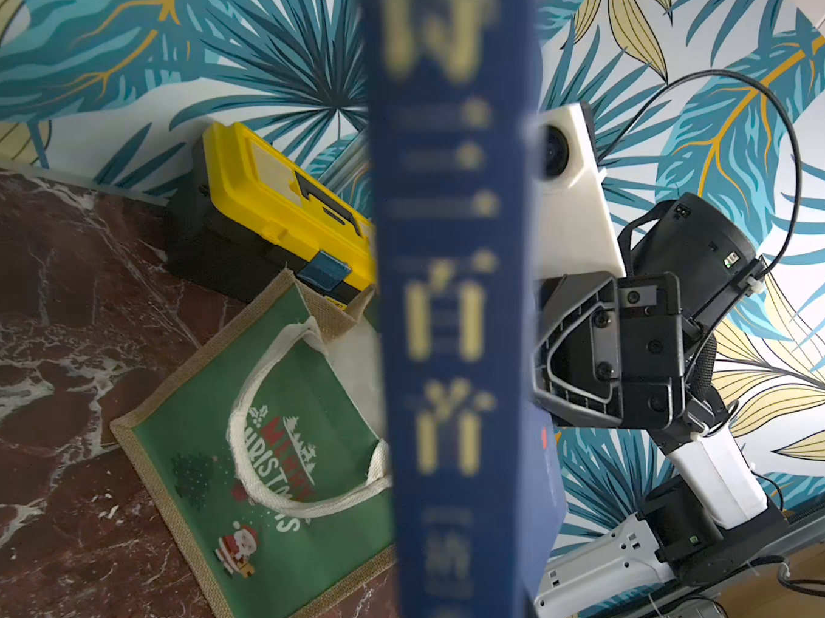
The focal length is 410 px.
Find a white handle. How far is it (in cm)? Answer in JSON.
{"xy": [326, 505], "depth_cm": 34.2}
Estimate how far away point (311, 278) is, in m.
0.657
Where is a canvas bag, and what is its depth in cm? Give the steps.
Position in the image: (277, 387)
Opposite edges: (222, 329), (362, 583)
Size in the image = sqrt((362 - 222)^2 + (583 - 329)^2) = 290 px
Physical size: about 24.9 cm
Depth = focal length * physical size / size in the image = 410 * 24.9 / 290 = 35.2 cm
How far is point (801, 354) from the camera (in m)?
0.674
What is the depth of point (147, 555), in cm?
36.9
